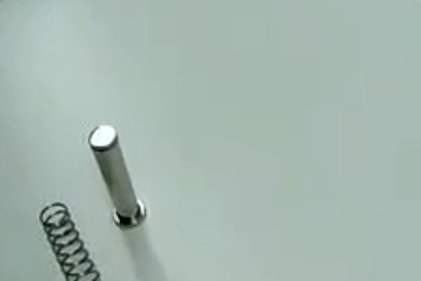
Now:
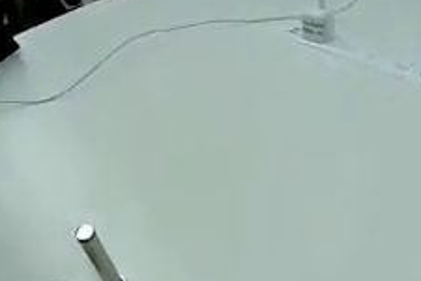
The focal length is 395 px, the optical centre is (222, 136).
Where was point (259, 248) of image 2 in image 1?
[321, 199]
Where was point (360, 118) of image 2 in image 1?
out of view
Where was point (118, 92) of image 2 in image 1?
out of view
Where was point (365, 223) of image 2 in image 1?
out of view
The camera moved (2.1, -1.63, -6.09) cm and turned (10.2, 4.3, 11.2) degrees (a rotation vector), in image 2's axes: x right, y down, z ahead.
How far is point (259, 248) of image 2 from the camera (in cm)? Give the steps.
Same point in image 1: (321, 199)
Lens distortion: small
With the camera's turn undone = (321, 199) rotated by (-10.2, -4.3, -11.2) degrees = (311, 253)
Disparity in x = 311 - 259 = 52 px
Pixels from centre = 311 - 222 = 89 px
Depth = (focal length × move right - pixels from centre × move ahead) / disparity = (395 × 2.1 - 89 × (-6.09)) / 52 = (829.5 - (-542.01)) / 52 = 1371.51 / 52 = 26.4 cm
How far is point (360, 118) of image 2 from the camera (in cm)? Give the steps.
Same point in image 1: out of view, so can't triangulate
Depth ≈ 35.5 cm
